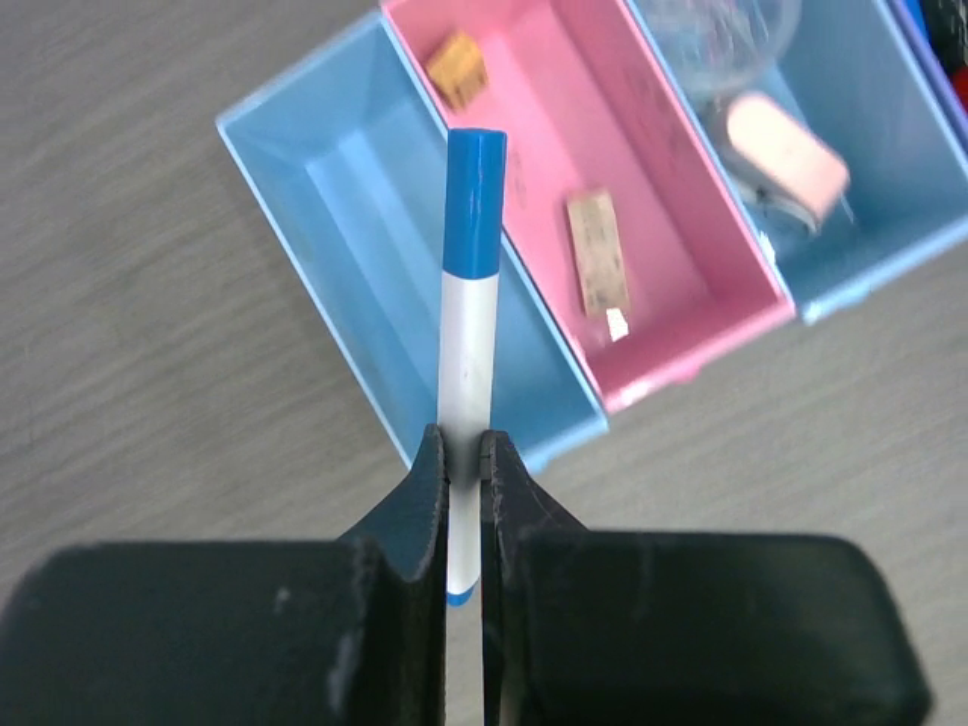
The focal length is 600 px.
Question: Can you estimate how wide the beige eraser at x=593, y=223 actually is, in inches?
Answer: 0.8 inches

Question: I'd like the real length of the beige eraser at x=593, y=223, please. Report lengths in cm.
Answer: 5.2 centimetres

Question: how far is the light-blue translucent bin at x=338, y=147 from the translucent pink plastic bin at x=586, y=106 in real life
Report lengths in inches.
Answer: 4.6 inches

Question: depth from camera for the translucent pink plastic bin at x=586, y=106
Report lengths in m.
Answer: 0.272 metres

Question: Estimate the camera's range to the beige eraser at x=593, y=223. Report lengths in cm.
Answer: 26.4 centimetres

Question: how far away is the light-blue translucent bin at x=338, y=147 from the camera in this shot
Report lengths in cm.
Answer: 28.2 centimetres

